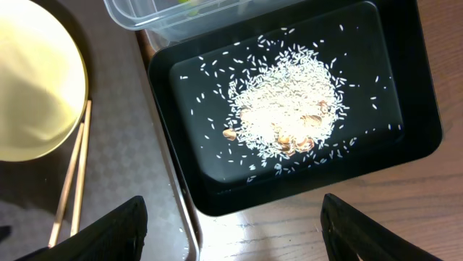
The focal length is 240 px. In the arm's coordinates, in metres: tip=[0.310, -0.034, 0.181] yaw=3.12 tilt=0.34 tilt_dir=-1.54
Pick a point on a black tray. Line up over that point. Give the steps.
Black tray: pixel (377, 46)
Spot straight below the gripper: (233, 143)
Gap right in the image ~ 0.165 m
Gap up in the image ~ 0.115 m
Image right, in the arm's axes = (cos(yaw), sin(yaw)) = (cos(3.12), sin(3.12)) = (-1.000, 0.022)
Image up, in the arm's axes = (-sin(yaw), cos(yaw)) = (-0.022, -1.000)
Move = gap right * image right + gap up * image up = 0.165 * (-1.000, 0.022) + 0.115 * (-0.022, -1.000) = (-0.168, -0.111) m
Goal = tip + move = (0.310, -0.034) + (-0.168, -0.111) = (0.142, -0.145) m
Distance to move = sqrt((-0.168)**2 + (-0.111)**2) = 0.201 m
Lined up to begin with (within 0.02 m)? 0.201 >= 0.02, so no
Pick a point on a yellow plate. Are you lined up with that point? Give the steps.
Yellow plate: pixel (44, 83)
Spot straight below the gripper: (233, 143)
Gap right in the image ~ -0.226 m
Gap up in the image ~ 0.072 m
Image right, in the arm's axes = (cos(yaw), sin(yaw)) = (cos(3.12), sin(3.12)) = (-1.000, 0.022)
Image up, in the arm's axes = (-sin(yaw), cos(yaw)) = (-0.022, -1.000)
Move = gap right * image right + gap up * image up = -0.226 * (-1.000, 0.022) + 0.072 * (-0.022, -1.000) = (0.224, -0.077) m
Goal = tip + move = (0.310, -0.034) + (0.224, -0.077) = (0.534, -0.111) m
Distance to move = sqrt(0.224**2 + (-0.077)**2) = 0.237 m
Lined up (within 0.02 m)? 0.237 >= 0.02, so no
